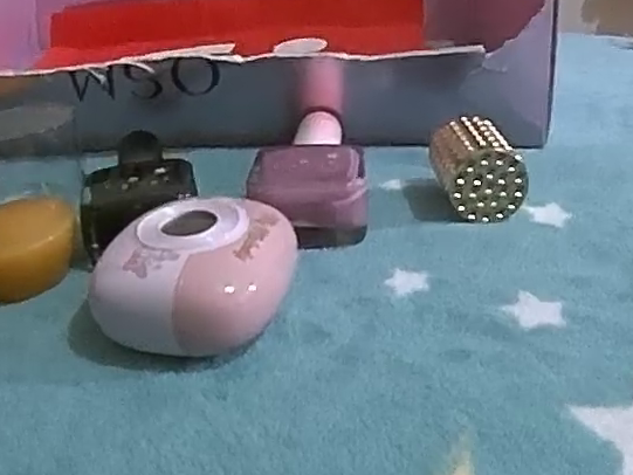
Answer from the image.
Operator: When the pink oval case at pixel [192, 277] is moved to the gold studded cylinder at pixel [479, 171], is the motion up or down in the image?
Robot: up
Operator: Would a person carrying the purple bottle at pixel [316, 184] over to the gold studded cylinder at pixel [479, 171] have to move it toward the right or the left side of the photo?
Robot: right
Operator: Starting at the pink oval case at pixel [192, 277] in the picture, would you move down or up to reach the purple bottle at pixel [316, 184]?
Robot: up
Operator: Is the gold studded cylinder at pixel [479, 171] thinner than 0.4 inches across?
Robot: nope
Operator: To end up at the pink oval case at pixel [192, 277], should the gold studded cylinder at pixel [479, 171] be nudged left or right?
Robot: left
Operator: Would the pink oval case at pixel [192, 277] be too wide to fit between fingers spread 0.89 inches apart?
Robot: yep
